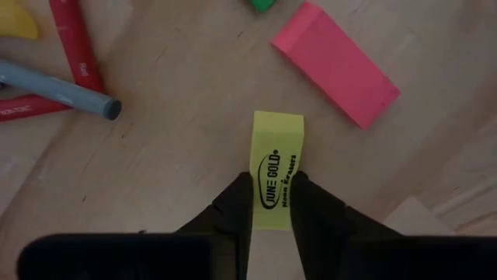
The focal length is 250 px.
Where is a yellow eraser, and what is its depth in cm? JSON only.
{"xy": [278, 127], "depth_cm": 9.4}
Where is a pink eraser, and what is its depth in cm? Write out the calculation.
Pixel: (313, 41)
Endpoints: (290, 20), (385, 110)
Size in pixels = sqrt((385 - 290)^2 + (110 - 20)^2) = 131 px
Physical size: about 4.9 cm
Depth = focal length * physical size / size in pixels = 250 * 4.9 / 131 = 9.4 cm
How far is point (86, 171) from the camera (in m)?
0.100
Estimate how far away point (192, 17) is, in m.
0.086
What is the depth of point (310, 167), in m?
0.104
